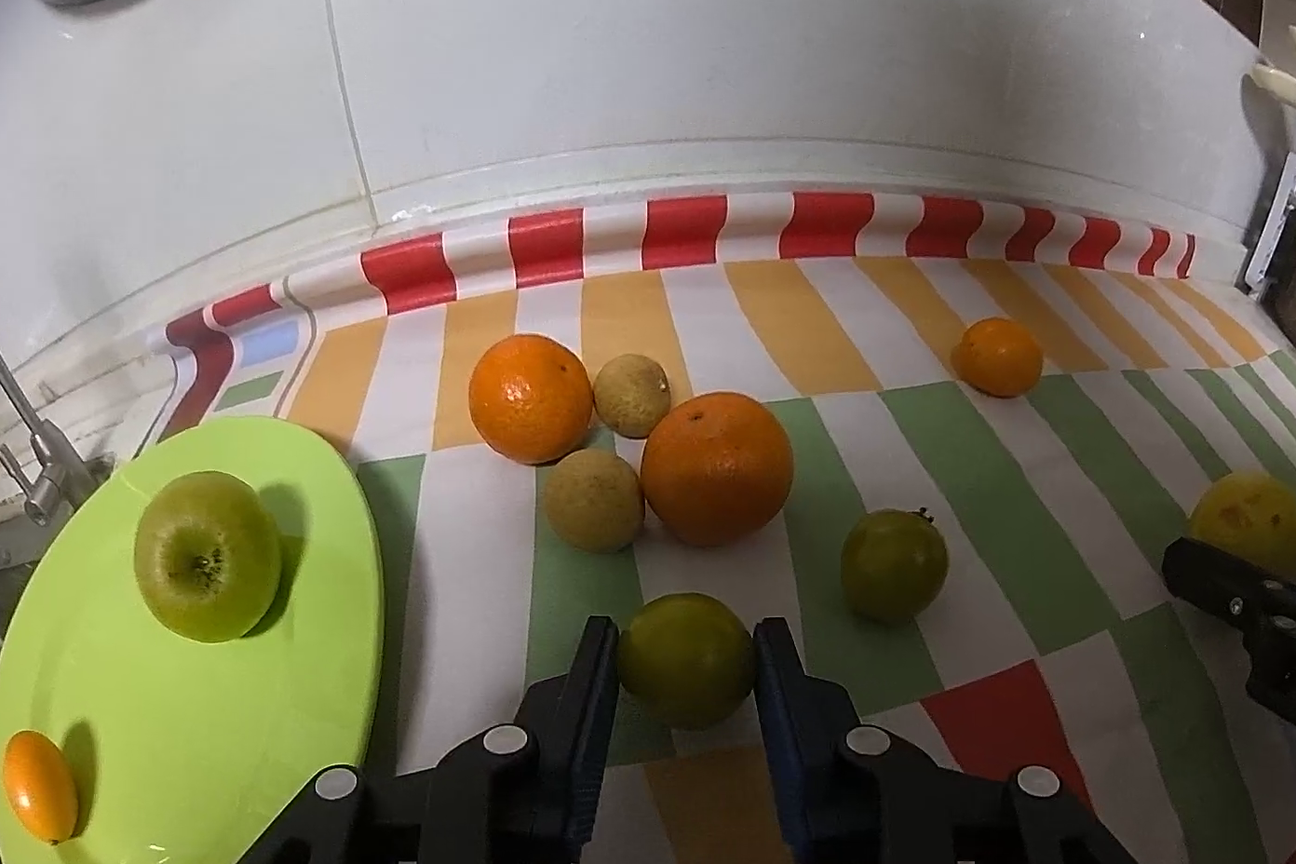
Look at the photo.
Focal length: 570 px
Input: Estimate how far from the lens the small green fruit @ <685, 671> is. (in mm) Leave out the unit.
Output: 109
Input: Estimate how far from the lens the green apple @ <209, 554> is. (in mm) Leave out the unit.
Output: 113
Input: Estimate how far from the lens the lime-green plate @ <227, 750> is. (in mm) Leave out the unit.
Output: 109
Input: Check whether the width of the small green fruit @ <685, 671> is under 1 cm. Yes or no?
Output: No.
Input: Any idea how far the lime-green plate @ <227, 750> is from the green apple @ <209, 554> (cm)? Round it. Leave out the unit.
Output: 6
